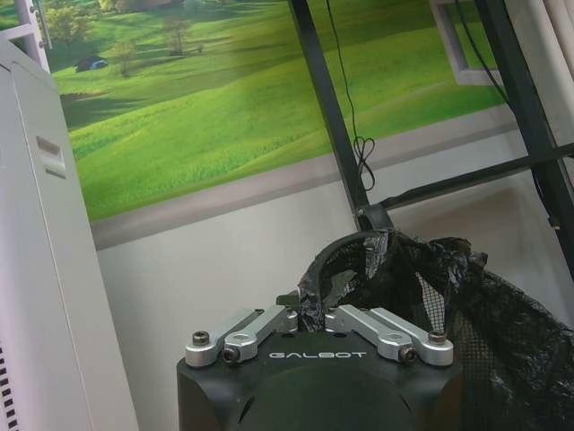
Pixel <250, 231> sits 102 cm from the camera.
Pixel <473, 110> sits 106 cm from the camera.
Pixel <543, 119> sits 104 cm from the camera.
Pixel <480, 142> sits 105 cm from the camera.
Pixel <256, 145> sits 104 cm from the camera.
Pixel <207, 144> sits 104 cm from the camera.
